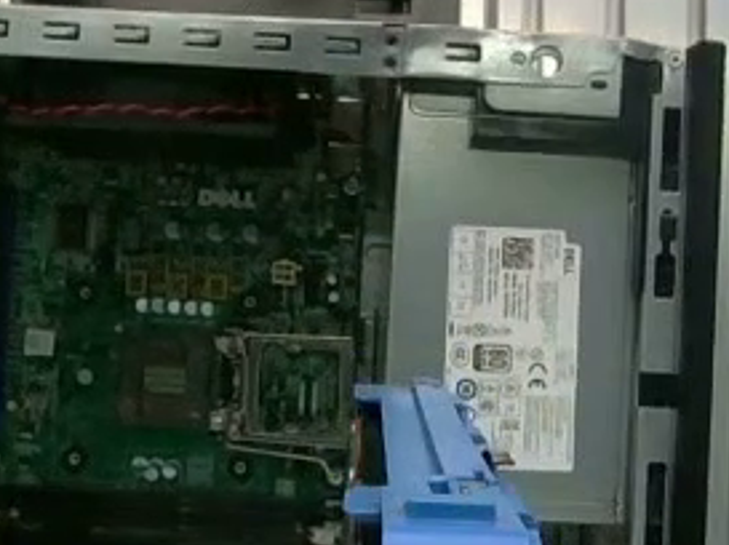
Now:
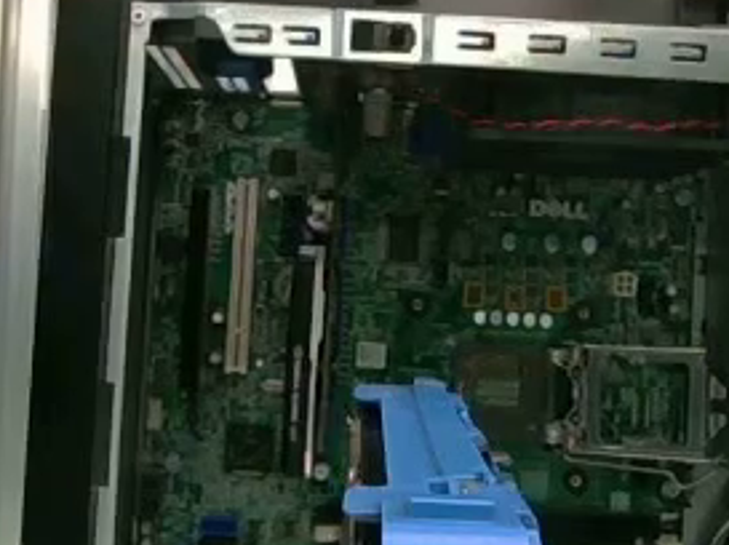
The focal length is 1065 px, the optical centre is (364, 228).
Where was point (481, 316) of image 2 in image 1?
[143, 304]
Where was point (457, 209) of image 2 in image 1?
[127, 198]
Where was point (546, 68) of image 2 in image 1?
[66, 54]
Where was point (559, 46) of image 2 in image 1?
[73, 33]
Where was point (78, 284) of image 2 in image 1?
out of view
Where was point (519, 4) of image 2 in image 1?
out of view
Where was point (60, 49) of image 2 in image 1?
out of view
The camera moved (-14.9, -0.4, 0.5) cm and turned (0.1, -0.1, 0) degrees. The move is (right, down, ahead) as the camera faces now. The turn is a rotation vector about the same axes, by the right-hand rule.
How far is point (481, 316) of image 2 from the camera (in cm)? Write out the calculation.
Same point in image 1: (143, 304)
Lens distortion: small
Without the rotation = (143, 304) rotated by (-0.1, 0.1, 0) degrees = (145, 306)
Disparity in x = 145 − 481 = -336 px
Pixels from centre = 145 − 364 = -219 px
Depth = (focal length × move right − pixels from centre × move ahead) / disparity = (1065 × (-14.9) − (-219) × 0.5) / (-336) = (-15868.5 − (-109.5)) / (-336) = -15759 / (-336) = 46.9 cm
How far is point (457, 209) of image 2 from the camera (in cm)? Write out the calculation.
Same point in image 1: (127, 198)
Lens distortion: small
Without the rotation = (127, 198) rotated by (-0.1, 0.1, 0) degrees = (129, 200)
Disparity in x = 129 − 457 = -328 px
Pixels from centre = 129 − 364 = -235 px
Depth = (focal length × move right − pixels from centre × move ahead) / disparity = (1065 × (-14.9) − (-235) × 0.5) / (-328) = (-15868.5 − (-117.5)) / (-328) = -15751 / (-328) = 48.0 cm
